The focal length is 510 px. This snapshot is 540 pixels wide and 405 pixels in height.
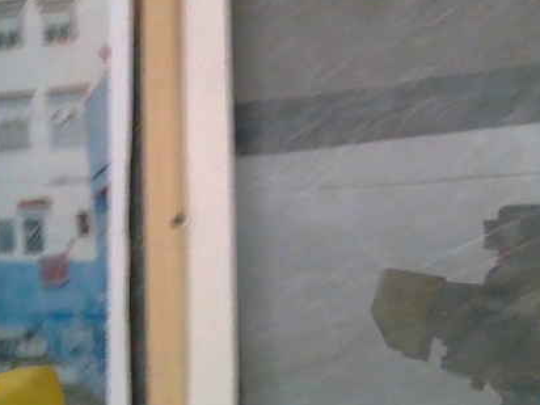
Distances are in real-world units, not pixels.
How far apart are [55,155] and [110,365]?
0.12 metres

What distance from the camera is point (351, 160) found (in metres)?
0.23

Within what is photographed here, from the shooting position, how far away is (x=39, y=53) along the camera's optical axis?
318mm

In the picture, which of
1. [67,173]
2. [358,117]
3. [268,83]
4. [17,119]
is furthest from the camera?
[17,119]

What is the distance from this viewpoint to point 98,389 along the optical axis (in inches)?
11.13

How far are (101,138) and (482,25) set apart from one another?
0.672ft

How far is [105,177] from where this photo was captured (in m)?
0.29

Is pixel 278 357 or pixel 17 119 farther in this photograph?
pixel 17 119

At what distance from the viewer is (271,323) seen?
0.24 meters

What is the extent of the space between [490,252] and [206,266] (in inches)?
4.90

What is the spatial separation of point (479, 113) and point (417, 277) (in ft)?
0.24

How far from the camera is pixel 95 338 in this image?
286 millimetres

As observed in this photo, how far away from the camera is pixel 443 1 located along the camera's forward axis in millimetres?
215

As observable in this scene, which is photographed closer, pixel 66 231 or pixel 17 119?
pixel 66 231

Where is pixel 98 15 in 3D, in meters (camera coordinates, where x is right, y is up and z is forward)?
(-0.097, 0.107, 0.298)

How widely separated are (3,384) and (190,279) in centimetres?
15.5

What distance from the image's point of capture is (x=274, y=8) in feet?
0.82

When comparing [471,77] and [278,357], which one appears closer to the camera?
[471,77]

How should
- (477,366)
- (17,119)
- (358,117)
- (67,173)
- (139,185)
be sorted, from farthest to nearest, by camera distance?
1. (17,119)
2. (67,173)
3. (139,185)
4. (358,117)
5. (477,366)

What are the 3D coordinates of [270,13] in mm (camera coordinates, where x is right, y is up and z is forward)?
(1, 93, 252)

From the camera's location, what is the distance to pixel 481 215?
20.4 cm

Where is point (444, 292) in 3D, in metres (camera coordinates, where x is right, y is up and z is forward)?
(0.073, -0.038, 0.209)

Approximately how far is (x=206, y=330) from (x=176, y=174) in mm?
73
